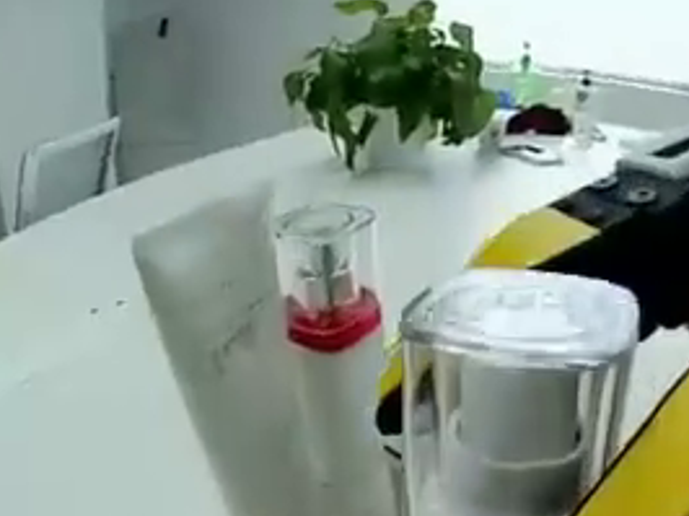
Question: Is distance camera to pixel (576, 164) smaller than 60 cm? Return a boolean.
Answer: False

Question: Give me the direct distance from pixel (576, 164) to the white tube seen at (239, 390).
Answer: The 3D distance between pixel (576, 164) and the white tube seen at (239, 390) comes to 104.5 cm.

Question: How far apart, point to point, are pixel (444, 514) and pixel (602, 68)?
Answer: Going straight from pixel (444, 514) to pixel (602, 68) covers 246.5 cm.

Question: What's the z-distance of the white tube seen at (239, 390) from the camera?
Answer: Along the camera's viewing axis, the white tube seen at (239, 390) is 18.4 cm out.

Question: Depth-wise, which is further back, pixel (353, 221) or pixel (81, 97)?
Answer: Between pixel (353, 221) and pixel (81, 97), the greater distance from the camera belongs to pixel (81, 97).

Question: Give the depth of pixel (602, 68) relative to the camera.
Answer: The distance from the camera to pixel (602, 68) is 210.9 cm.

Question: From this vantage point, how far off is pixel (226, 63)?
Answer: From the viewpoint of this photo, pixel (226, 63) is 304.8 cm away.

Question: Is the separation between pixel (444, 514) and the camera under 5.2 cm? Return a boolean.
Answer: False

